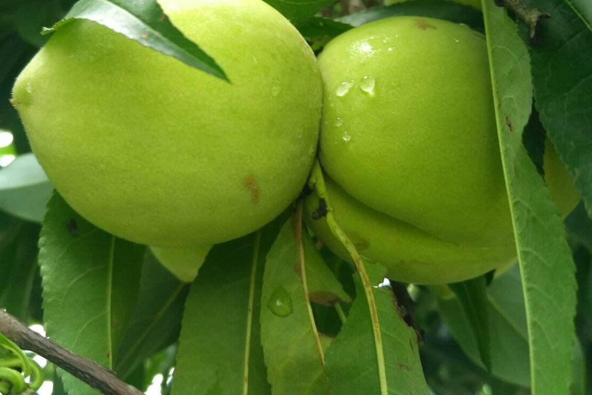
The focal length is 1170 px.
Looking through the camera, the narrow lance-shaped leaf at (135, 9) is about 0.223 m away.
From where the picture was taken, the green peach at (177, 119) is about 0.236 m away.
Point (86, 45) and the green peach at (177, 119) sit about 0.025 m from each other.
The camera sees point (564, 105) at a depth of 0.242 m.
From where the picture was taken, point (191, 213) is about 0.243 m away.
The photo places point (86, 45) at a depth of 0.240 m.
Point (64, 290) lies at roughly 0.268 m from the camera.
